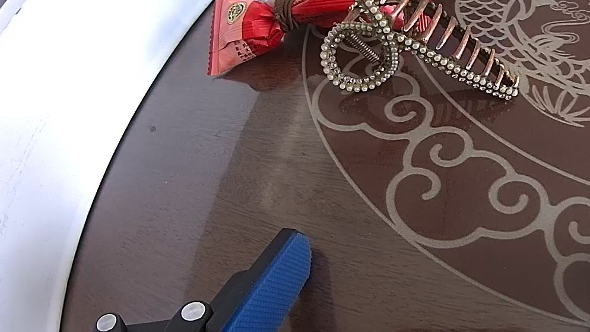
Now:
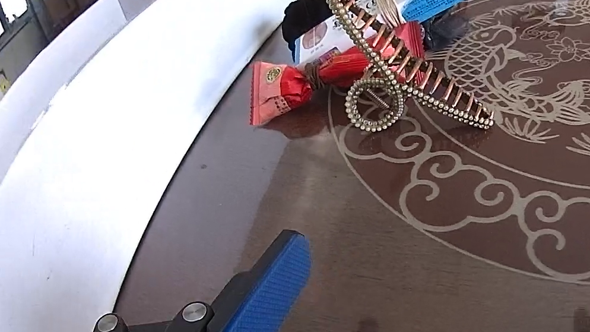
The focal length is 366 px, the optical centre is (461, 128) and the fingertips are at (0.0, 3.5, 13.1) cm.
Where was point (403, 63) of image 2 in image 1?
[403, 3]
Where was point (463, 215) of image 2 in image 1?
[473, 225]
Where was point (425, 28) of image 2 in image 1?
out of view
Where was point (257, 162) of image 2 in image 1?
[215, 127]
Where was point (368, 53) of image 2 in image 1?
out of view
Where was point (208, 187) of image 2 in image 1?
[160, 157]
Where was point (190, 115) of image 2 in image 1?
[144, 61]
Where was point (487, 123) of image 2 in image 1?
[510, 92]
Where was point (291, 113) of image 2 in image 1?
[256, 61]
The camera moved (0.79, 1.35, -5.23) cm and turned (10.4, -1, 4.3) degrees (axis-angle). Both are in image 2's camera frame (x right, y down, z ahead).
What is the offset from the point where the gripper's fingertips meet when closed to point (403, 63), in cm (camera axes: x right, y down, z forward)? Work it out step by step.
Same point in image 1: (403, 3)
Lens distortion: too large to triangulate
Depth by eye ≈ 18.3 cm
Right of the camera = (x - centre x) × depth / focal length = (403 - 461) × 18.3 / 366 = -2.9 cm
Down from the camera = (y - centre y) × depth / focal length = (63 - 128) × 18.3 / 366 = -3.2 cm
Offset = (right, down, depth) - fingertips = (-2.9, -3.2, 18.3) - (0.0, 3.5, 13.1) = (-2.9, -6.7, 5.2) cm
Between the fingers? no
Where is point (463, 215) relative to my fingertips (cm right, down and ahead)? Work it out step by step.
Same point in image 1: (473, 225)
Lens distortion: small
Without the rotation = (473, 225) rotated by (-10.4, 1, -4.3) degrees = (491, 299)
Parallax in y = 299 - 215 = 84 px
Pixels from centre = 299 - 128 = 171 px
Depth = (focal length × move down - pixels from centre × move ahead) / parallax = (366 × 1.35 - 171 × (-5.23)) / 84 = (494.1 - (-894.33)) / 84 = 1388.43 / 84 = 16.5 cm
Right of the camera = (x - centre x) × depth / focal length = (463 - 461) × 16.5 / 366 = 0.1 cm
Down from the camera = (y - centre y) × depth / focal length = (215 - 128) × 16.5 / 366 = 3.9 cm
Offset = (right, down, depth) - fingertips = (0.1, 3.9, 16.5) - (0.0, 3.5, 13.1) = (0.1, 0.4, 3.4) cm
Between the fingers? no
